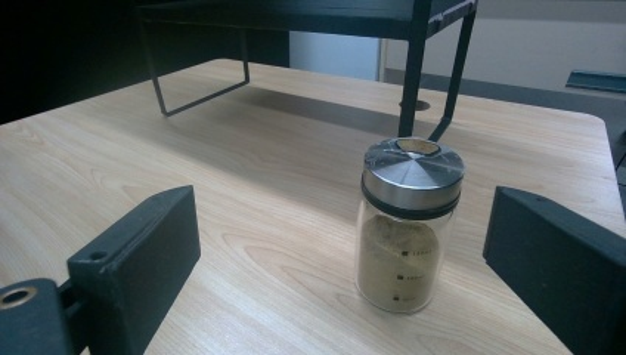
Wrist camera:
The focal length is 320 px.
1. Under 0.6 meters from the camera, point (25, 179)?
Yes.
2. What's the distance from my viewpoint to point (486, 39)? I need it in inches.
58 inches.
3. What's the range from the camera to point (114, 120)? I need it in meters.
0.62 meters.
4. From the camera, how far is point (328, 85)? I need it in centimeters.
77 centimeters.
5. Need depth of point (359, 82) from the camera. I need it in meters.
0.78 meters.
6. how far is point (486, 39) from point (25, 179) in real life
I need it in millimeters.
1696 millimeters.
